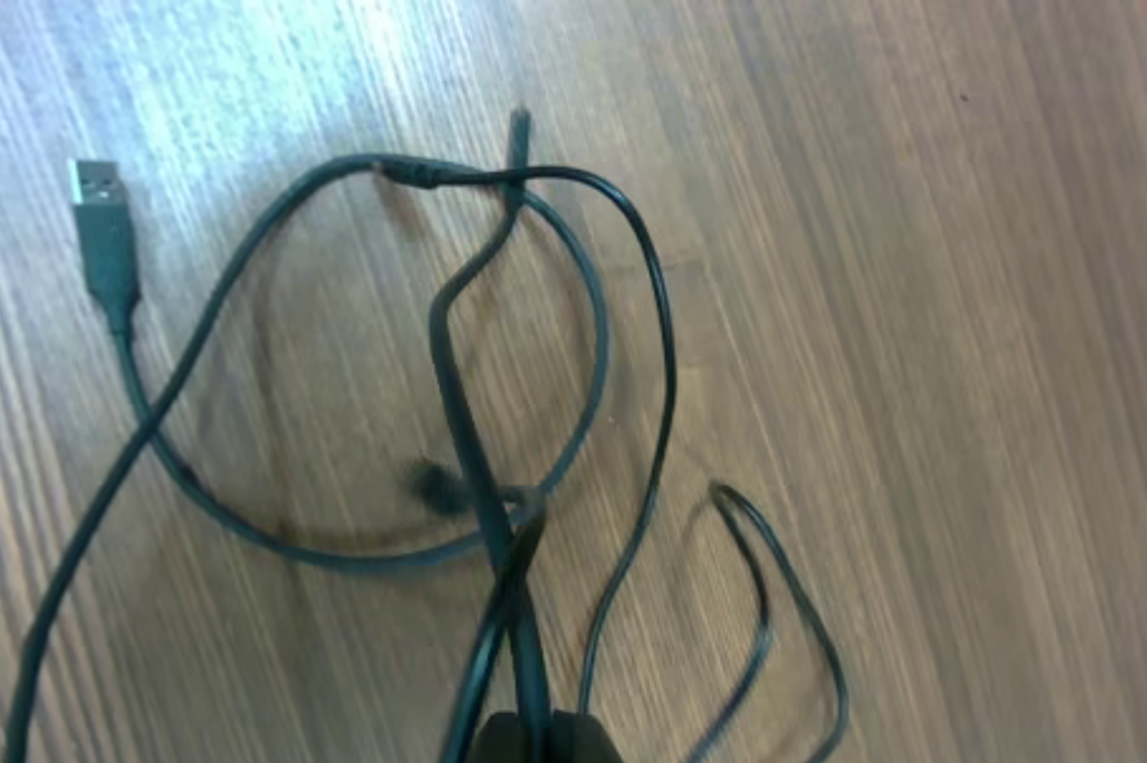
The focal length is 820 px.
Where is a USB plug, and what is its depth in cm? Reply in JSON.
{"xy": [104, 223], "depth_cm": 24.1}
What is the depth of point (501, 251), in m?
0.279
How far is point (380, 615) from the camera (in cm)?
26.2
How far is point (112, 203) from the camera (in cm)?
24.2
